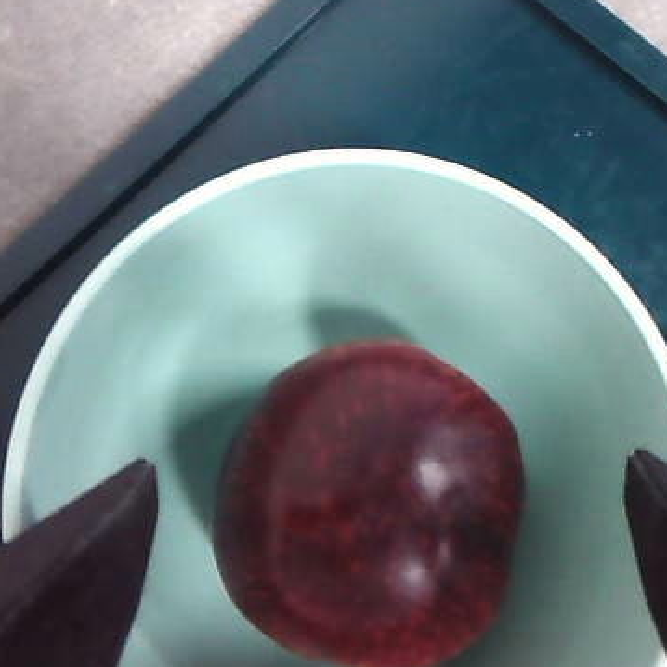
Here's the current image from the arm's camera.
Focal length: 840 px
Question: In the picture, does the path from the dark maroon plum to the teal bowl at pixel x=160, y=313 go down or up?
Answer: Up

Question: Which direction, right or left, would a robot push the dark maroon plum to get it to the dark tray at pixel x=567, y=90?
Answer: Right

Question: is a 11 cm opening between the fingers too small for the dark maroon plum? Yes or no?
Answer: No

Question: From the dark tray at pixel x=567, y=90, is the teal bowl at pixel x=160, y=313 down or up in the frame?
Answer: Down

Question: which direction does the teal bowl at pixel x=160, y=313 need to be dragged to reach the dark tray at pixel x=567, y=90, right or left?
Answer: Right

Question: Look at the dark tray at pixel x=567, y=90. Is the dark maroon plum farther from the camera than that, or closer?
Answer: Closer

